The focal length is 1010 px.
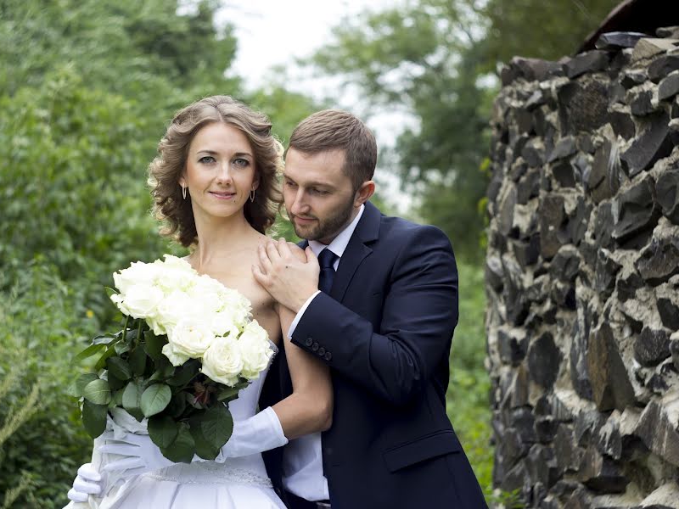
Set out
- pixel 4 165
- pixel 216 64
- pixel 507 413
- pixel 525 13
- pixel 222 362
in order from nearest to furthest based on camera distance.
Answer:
pixel 222 362 → pixel 507 413 → pixel 4 165 → pixel 525 13 → pixel 216 64

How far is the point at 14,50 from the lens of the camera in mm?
9760

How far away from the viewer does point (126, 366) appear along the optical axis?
9.04 feet

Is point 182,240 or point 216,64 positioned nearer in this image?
point 182,240

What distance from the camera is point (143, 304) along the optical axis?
8.78 feet

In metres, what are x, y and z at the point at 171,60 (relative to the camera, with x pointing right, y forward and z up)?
(-2.25, 13.52, 2.60)

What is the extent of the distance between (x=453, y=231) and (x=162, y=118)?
11.0m

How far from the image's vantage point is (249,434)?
2855mm

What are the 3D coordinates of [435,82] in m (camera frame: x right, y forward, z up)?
(2.44, 25.59, 4.35)

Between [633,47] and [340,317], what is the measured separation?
1867 mm

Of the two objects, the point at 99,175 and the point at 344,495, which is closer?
the point at 344,495

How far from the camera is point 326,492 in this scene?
3.00 m

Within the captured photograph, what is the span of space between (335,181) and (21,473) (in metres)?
2.88

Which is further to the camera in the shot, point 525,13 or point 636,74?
point 525,13

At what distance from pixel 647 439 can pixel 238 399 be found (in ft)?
4.83

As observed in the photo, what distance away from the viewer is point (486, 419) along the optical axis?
1035cm

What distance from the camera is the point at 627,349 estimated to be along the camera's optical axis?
3780 mm

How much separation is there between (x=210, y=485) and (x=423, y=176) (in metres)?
21.5

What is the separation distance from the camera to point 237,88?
13165 mm

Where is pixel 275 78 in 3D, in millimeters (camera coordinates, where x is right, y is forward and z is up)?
(-2218, 34945, 6094)

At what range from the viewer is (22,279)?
21.2ft

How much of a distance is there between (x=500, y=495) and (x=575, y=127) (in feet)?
6.98

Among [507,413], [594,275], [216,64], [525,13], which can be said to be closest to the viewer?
[594,275]
